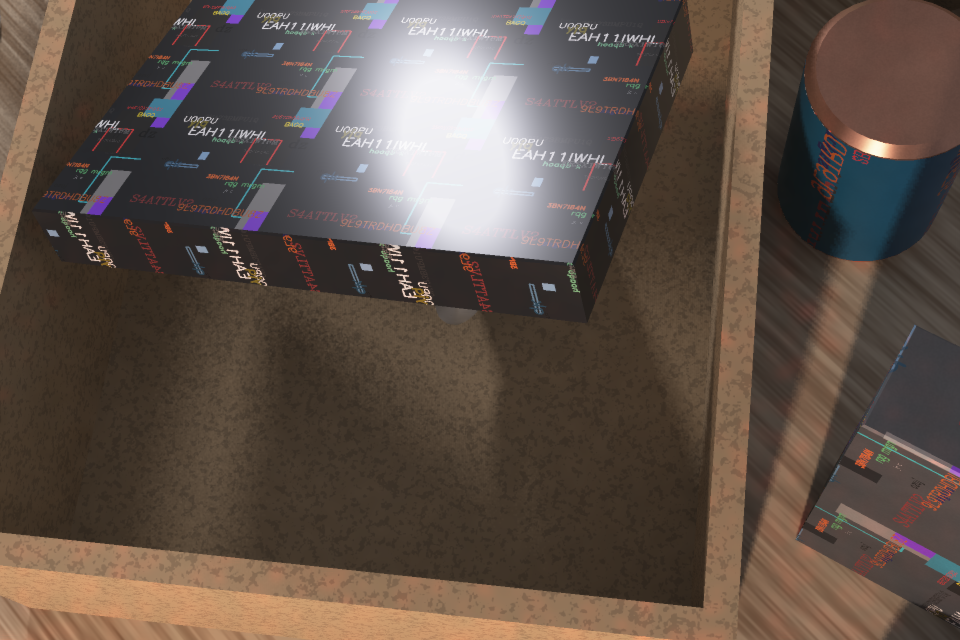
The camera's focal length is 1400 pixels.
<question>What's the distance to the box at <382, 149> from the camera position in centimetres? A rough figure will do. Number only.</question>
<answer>52</answer>
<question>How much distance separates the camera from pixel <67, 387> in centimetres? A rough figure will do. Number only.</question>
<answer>61</answer>
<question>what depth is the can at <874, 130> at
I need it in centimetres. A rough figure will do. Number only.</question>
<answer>55</answer>
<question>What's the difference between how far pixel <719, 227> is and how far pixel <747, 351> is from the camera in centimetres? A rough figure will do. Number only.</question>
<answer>11</answer>
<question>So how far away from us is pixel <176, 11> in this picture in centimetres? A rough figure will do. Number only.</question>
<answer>71</answer>
